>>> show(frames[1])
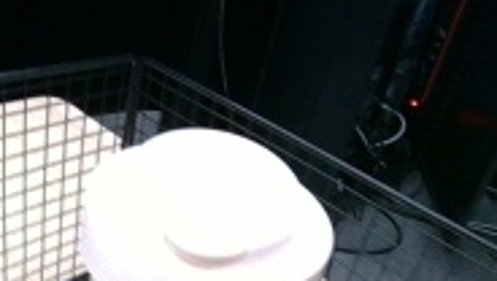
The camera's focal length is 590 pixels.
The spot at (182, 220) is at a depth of 16.8 cm.
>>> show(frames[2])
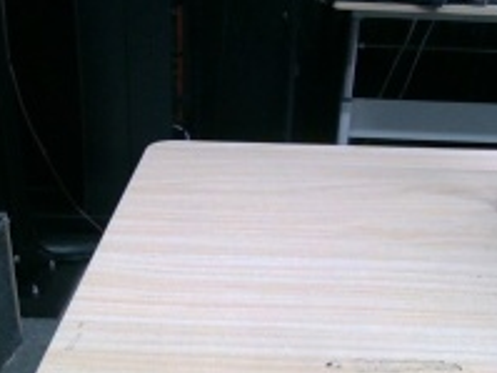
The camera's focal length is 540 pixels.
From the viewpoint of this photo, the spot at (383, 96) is 214.3 cm away.
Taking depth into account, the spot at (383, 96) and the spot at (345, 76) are 24.1 cm apart.
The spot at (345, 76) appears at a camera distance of 198.4 cm.
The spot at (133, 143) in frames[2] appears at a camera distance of 158.8 cm.
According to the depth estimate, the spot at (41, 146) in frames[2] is 150.8 cm from the camera.
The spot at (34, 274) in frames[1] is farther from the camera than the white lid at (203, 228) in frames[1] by 22.7 cm.
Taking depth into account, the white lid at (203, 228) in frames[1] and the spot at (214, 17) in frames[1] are 147.4 cm apart.
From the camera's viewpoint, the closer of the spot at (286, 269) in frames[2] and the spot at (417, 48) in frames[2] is the spot at (286, 269) in frames[2].
